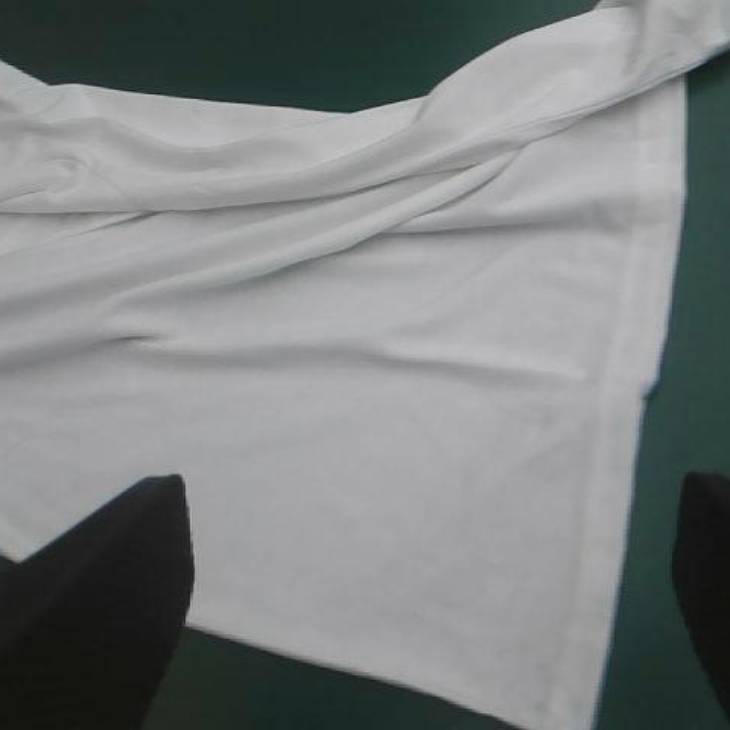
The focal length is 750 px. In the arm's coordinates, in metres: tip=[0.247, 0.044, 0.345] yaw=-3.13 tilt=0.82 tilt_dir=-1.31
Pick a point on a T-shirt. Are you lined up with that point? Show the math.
T-shirt: pixel (379, 323)
Spot straight below the gripper: (560, 623)
Error right in the picture: about -0.092 m
Error up in the picture: about 0.161 m
Picture right, in the arm's axes = (cos(yaw), sin(yaw)) = (cos(-3.13), sin(-3.13)) = (-1.000, -0.012)
Picture up, in the arm's axes = (-sin(yaw), cos(yaw)) = (0.012, -1.000)
Move = error right * picture right + error up * picture up = -0.092 * (-1.000, -0.012) + 0.161 * (0.012, -1.000) = (0.094, -0.160) m
New position = tip + move = (0.247, 0.044) + (0.094, -0.160) = (0.341, -0.116) m
Distance to move = sqrt(0.094^2 + (-0.160)^2) = 0.186 m
Lined up (within 0.02 m)? 0.186 >= 0.02, so no
